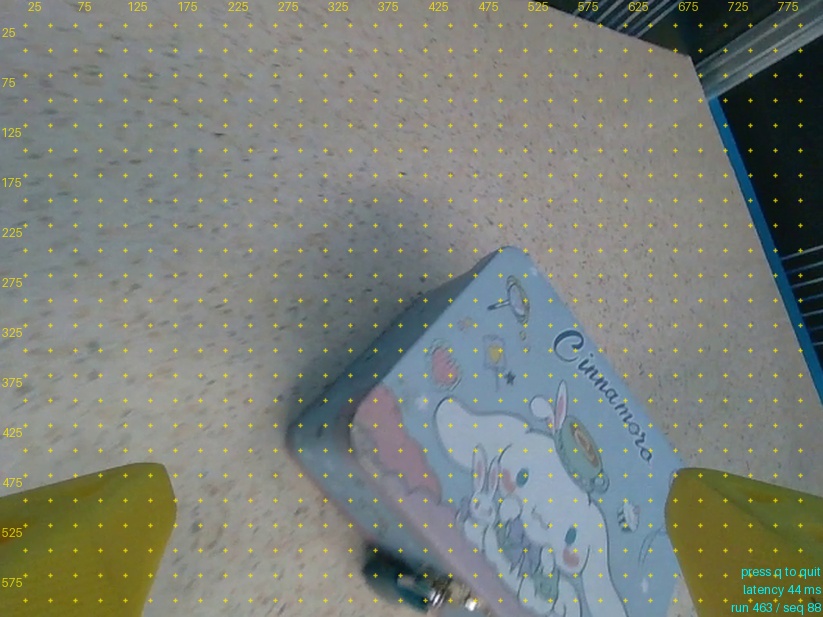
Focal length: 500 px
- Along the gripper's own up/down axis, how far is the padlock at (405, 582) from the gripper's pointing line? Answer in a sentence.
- Nudge it 5.0 in down.
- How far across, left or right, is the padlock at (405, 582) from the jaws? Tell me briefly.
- 0.2 in to the left, approximately.
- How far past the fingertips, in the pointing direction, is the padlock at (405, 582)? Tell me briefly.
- 2.7 in in the pointing direction.
